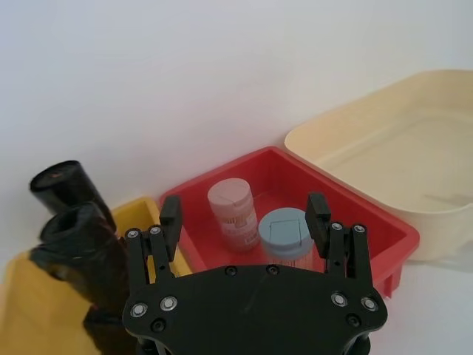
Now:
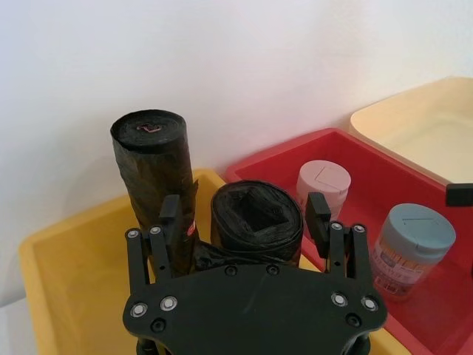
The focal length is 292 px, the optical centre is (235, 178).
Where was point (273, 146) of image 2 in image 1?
[210, 170]
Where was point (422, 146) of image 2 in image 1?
[389, 149]
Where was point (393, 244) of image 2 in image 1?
[263, 244]
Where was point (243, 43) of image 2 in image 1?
[147, 99]
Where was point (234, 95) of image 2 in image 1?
[153, 137]
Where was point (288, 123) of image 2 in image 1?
[220, 150]
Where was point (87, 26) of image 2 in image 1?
[19, 117]
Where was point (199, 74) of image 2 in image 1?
[114, 128]
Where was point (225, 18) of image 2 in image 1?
[123, 87]
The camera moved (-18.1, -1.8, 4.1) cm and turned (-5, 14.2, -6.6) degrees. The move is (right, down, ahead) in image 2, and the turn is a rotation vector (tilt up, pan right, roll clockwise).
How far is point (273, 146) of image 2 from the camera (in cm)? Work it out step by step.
In image 1: (210, 170)
Lens distortion: small
With the camera's turn undone = (210, 170) rotated by (5, -14.2, 6.6) degrees = (136, 136)
Parallax in x = 136 − 273 = -137 px
Pixels from centre = 136 − 235 = -99 px
Depth = (focal length × move right − pixels from centre × move ahead) ÷ parallax = (292 × (-18.1) − (-99) × 4.1) ÷ (-137) = (-5285.2 − (-405.9)) ÷ (-137) = -4879.3 ÷ (-137) = 35.6 cm
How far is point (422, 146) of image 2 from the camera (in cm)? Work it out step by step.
In image 1: (389, 149)
Lens distortion: small
With the camera's turn undone = (389, 149) rotated by (5, -14.2, 6.6) degrees = (310, 139)
Parallax in x = 310 − 422 = -112 px
Pixels from centre = 310 − 235 = 75 px
Depth = (focal length × move right − pixels from centre × move ahead) ÷ parallax = (292 × (-18.1) − 75 × 4.1) ÷ (-112) = (-5285.2 − 307.5) ÷ (-112) = -5592.7 ÷ (-112) = 49.9 cm
